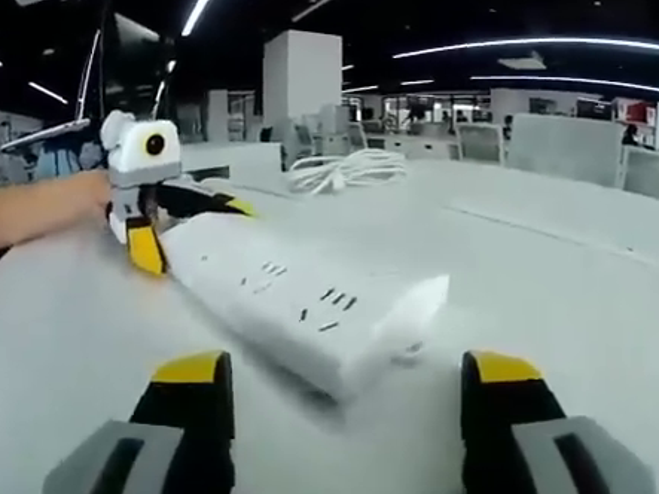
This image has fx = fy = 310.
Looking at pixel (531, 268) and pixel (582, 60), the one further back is pixel (582, 60).
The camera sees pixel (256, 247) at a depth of 0.193 metres.
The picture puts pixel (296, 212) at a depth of 0.381 metres.
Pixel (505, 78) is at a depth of 3.903 metres.
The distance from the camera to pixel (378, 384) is 0.124 metres.
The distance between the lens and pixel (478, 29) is 3.425 metres.
